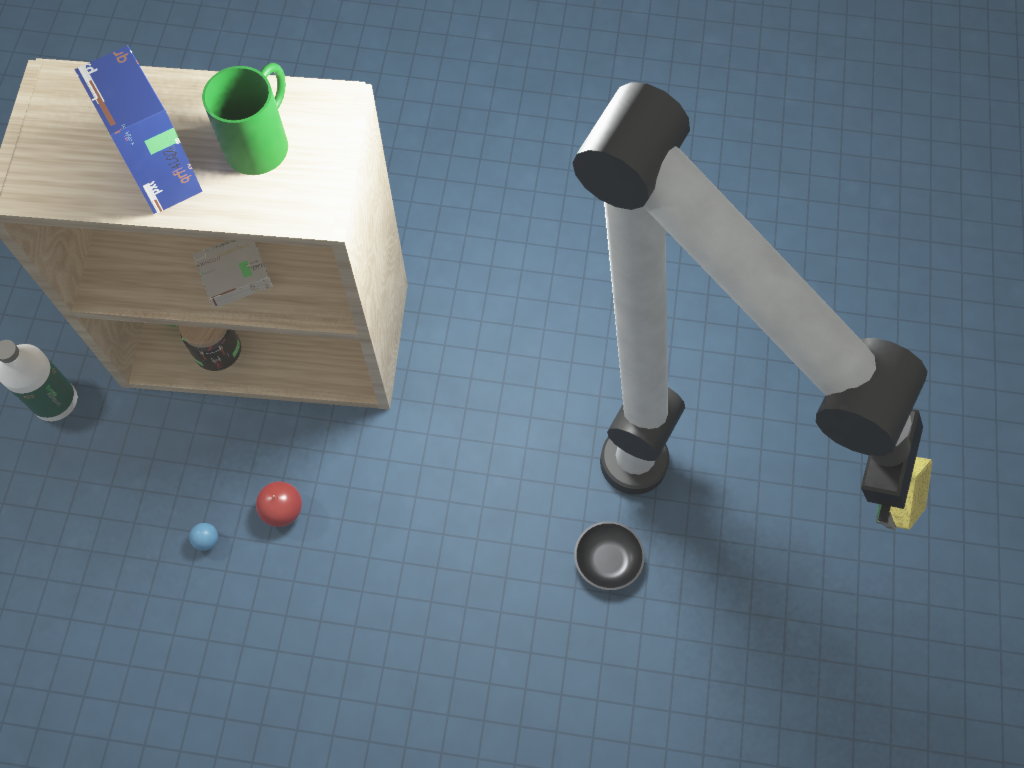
The vector from the bowl @ (609, 555) to the jar @ (211, 346) has a length of 66 centimeters.
distance from the spot at (262, 357) to the bottle @ (36, 381) is roughly 33 centimeters
The jar @ (211, 346) lies at roughly 167 centimeters from the camera.
